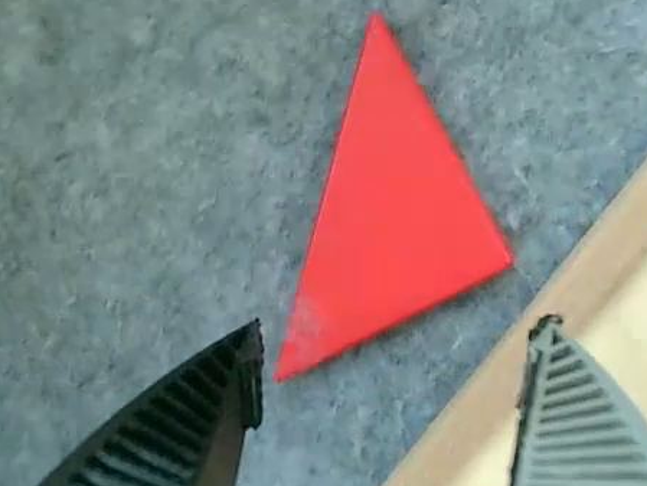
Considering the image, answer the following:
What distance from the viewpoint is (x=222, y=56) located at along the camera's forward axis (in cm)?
17.5

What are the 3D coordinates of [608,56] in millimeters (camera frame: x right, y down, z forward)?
(65, -42, 152)

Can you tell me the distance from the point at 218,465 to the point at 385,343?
7.9 centimetres

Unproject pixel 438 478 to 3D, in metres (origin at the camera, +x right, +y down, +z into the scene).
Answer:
(0.028, 0.058, 0.162)

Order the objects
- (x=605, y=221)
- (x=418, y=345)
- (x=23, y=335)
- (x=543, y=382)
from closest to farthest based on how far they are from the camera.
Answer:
(x=543, y=382)
(x=605, y=221)
(x=418, y=345)
(x=23, y=335)

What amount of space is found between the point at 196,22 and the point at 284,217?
0.058m

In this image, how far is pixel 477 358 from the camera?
165mm

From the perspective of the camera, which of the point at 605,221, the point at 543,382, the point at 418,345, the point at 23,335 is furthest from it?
the point at 23,335

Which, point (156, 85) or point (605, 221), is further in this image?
point (156, 85)

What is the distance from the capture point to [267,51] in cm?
17.2

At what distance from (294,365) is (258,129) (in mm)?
64

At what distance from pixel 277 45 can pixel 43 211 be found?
8.7 cm

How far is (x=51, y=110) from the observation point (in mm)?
190

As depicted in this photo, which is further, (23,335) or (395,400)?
(23,335)

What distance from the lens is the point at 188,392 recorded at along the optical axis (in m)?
0.106

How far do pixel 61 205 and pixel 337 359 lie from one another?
0.310ft

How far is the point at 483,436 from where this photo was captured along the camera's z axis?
159 mm

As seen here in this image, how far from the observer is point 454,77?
16.0cm

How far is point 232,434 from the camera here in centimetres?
11.0

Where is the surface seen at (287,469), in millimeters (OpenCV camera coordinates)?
(-10, 63, 181)

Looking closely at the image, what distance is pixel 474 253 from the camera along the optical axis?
0.155 m

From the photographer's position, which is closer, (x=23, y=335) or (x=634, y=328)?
(x=634, y=328)

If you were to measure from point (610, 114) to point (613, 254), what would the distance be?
0.107 ft
